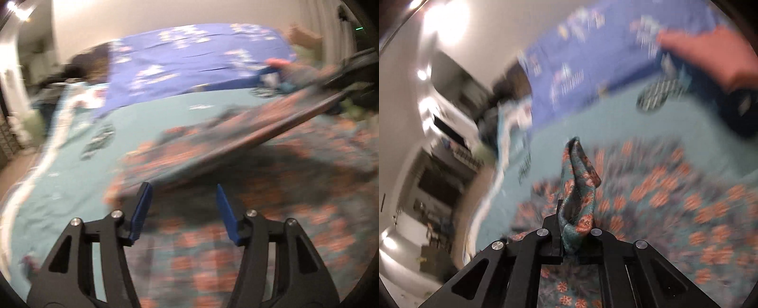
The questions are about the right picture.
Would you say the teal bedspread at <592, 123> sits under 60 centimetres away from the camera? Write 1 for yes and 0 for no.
1
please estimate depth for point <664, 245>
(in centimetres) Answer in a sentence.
It's roughly 11.3 centimetres from the lens.
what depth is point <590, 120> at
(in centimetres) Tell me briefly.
About 33.6 centimetres from the camera.
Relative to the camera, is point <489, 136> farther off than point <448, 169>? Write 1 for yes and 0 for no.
0
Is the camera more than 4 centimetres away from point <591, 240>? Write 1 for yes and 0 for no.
1
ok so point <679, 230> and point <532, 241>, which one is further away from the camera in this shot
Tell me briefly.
Looks like point <679, 230>.
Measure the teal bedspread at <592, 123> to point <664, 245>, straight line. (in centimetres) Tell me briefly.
Estimated: 28.4 centimetres.
